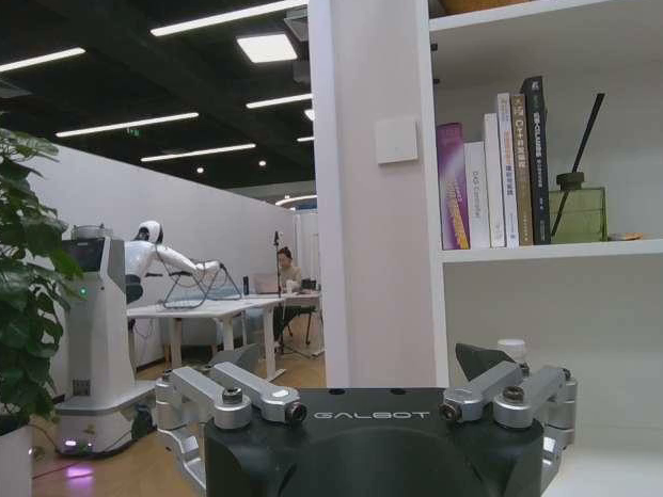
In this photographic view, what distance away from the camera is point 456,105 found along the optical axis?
0.84 metres

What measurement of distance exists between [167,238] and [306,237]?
2037 mm

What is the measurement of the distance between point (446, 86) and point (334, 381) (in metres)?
0.65

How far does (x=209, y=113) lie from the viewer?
6.52 meters

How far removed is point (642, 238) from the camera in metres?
0.60

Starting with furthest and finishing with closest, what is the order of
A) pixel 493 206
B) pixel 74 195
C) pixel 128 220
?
pixel 128 220 → pixel 74 195 → pixel 493 206

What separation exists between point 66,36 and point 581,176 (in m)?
5.59

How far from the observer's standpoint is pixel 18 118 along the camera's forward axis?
6681 millimetres

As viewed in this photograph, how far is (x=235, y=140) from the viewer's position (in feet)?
23.49

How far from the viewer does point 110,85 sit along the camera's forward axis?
6237 millimetres

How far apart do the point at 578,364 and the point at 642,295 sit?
0.17m

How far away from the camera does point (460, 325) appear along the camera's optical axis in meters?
0.84

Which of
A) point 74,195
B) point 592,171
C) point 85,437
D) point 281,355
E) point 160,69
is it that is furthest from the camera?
point 160,69

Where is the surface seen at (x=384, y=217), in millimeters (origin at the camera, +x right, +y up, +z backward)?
(113, 67, -896)

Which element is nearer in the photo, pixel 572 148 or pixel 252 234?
pixel 572 148

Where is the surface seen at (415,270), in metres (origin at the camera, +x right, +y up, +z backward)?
(0.176, -0.045, -0.878)

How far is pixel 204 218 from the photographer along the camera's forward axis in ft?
17.45

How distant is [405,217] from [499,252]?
0.29m

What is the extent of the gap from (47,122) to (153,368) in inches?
197.08

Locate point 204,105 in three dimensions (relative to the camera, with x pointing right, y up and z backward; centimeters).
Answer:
(-187.0, 211.6, -624.8)

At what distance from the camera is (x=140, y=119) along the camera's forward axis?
6620mm

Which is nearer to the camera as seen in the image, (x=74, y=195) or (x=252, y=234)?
(x=74, y=195)

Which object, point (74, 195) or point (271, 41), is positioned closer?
point (74, 195)
